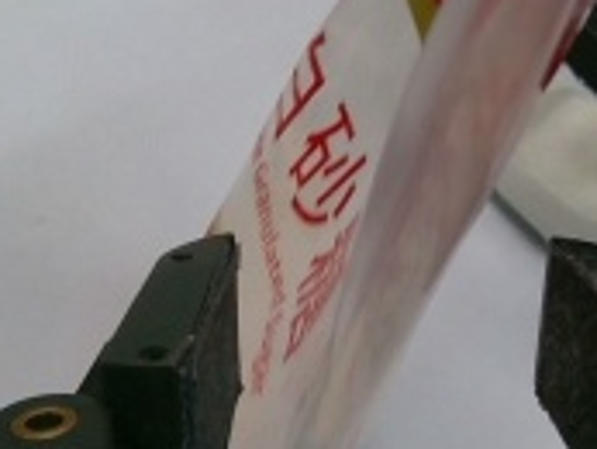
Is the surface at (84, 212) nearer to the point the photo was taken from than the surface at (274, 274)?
no

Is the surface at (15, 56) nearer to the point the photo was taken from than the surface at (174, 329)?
no

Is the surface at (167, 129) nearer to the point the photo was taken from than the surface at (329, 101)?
no

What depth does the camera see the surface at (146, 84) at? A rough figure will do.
30 cm

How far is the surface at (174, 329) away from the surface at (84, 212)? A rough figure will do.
18 cm

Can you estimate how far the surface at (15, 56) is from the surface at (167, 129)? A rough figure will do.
6 cm

